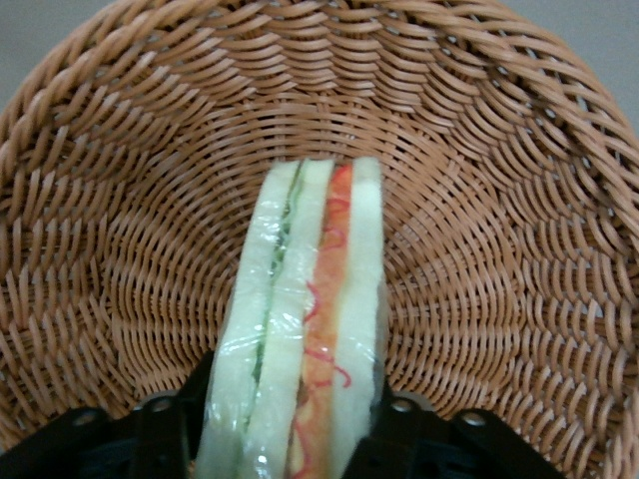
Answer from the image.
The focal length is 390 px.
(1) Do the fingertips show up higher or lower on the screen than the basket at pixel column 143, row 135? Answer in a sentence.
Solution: In the picture, the fingertips appear lower than the basket at pixel column 143, row 135.
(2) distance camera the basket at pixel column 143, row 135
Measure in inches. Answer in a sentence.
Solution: The basket sits about 6.8 inches away.
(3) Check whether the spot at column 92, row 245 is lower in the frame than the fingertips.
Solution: No.
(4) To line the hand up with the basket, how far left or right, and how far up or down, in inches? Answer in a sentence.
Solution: Move 2.7 inches to the left and 3.9 inches up to align with the basket.
